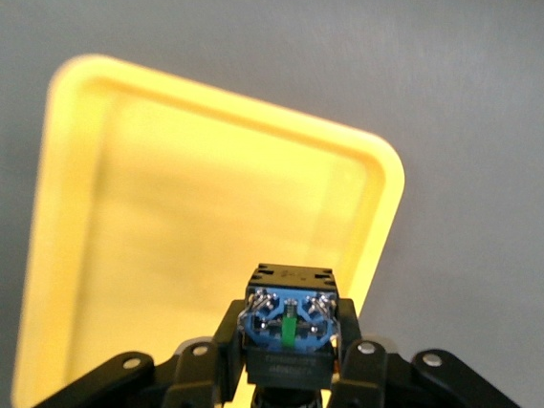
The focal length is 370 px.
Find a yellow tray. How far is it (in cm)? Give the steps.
Position in the image: (179, 183)
Opposite edges: (31, 231), (373, 275)
Size in pixels = √((373 − 31)² + (275 − 231)²) = 345 px
Physical size ≈ 26.7 cm
Distance = focal length × physical size ÷ size in pixels = 370 × 26.7 ÷ 345 = 28.6 cm
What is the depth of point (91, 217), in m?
0.31
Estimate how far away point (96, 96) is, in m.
0.28
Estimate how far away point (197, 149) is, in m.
0.30
